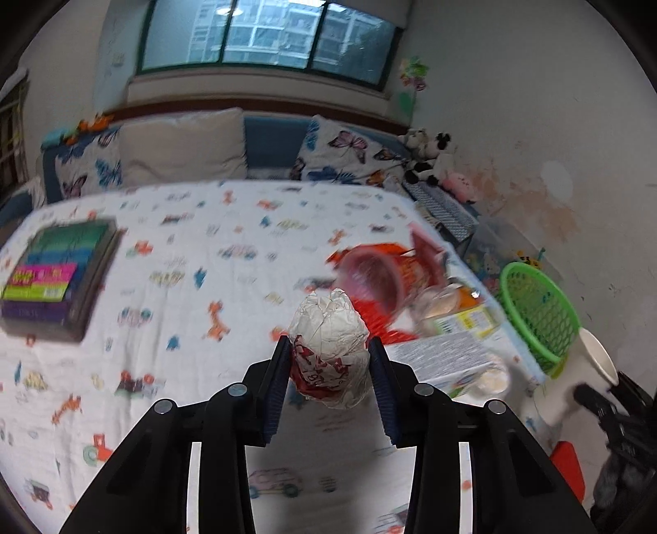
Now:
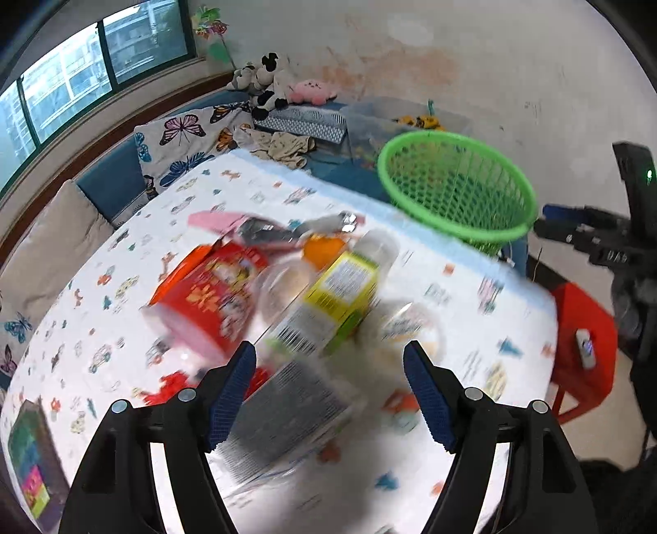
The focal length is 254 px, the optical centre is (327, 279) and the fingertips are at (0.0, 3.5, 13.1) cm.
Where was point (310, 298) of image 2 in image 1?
[461, 316]
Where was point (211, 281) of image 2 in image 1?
[411, 269]
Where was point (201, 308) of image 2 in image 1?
[404, 279]
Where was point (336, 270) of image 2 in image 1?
[474, 312]
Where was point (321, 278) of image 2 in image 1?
[466, 311]
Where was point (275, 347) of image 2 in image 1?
[435, 327]
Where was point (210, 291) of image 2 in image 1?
[409, 273]
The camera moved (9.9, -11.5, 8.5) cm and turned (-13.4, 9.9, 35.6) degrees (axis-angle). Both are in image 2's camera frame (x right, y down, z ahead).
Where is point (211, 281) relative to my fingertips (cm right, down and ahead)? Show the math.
In image 1: (411, 269)
Lens distortion: too large to triangulate
Depth: about 18.7 cm
Right of the camera: about -9.3 cm
Down from the camera: about 0.2 cm
From the fingertips = (right, down, depth) - fingertips = (-9.3, 0.2, 18.7) - (0.0, 3.5, 13.1) = (-9.3, -3.3, 5.6) cm
Between the fingers? no
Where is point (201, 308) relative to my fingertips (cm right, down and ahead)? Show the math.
In image 1: (404, 279)
Lens distortion: too large to triangulate
Depth: about 17.0 cm
Right of the camera: about -9.3 cm
Down from the camera: about 2.1 cm
From the fingertips = (right, down, depth) - fingertips = (-9.3, 2.1, 17.0) - (0.0, 3.5, 13.1) = (-9.3, -1.4, 3.9) cm
Between the fingers? no
